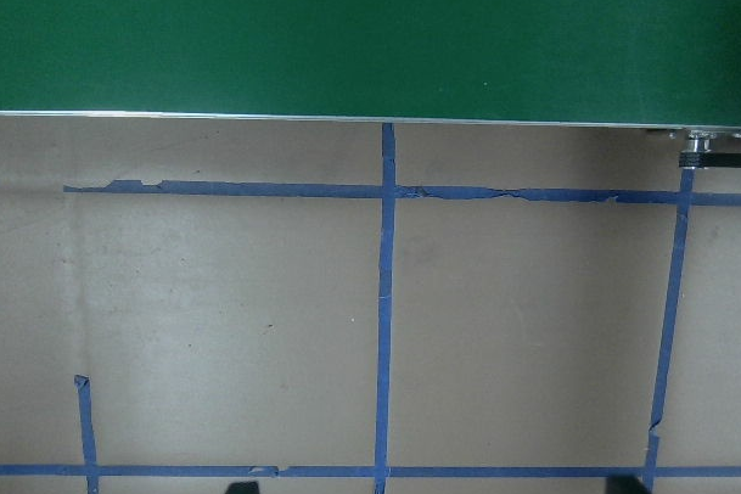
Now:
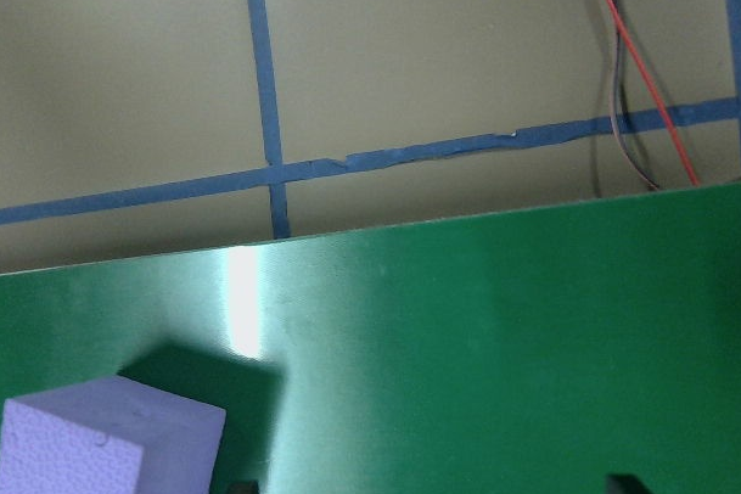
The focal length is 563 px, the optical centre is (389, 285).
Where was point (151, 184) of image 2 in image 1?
out of view
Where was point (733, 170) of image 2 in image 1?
out of view
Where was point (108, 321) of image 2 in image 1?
out of view
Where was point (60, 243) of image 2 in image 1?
out of view
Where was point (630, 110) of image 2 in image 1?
out of view
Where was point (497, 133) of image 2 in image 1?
out of view
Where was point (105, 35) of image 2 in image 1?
out of view
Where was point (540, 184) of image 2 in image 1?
out of view
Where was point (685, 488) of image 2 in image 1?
[667, 69]
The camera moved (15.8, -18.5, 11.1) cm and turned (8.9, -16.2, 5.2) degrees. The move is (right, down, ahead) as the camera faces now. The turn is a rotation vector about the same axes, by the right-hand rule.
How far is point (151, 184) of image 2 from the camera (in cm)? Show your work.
Match in image 1: out of view, so can't triangulate
Estimated depth ≈ 33.3 cm
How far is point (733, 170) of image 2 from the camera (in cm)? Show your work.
Match in image 1: out of view, so can't triangulate
Estimated depth ≈ 26.3 cm
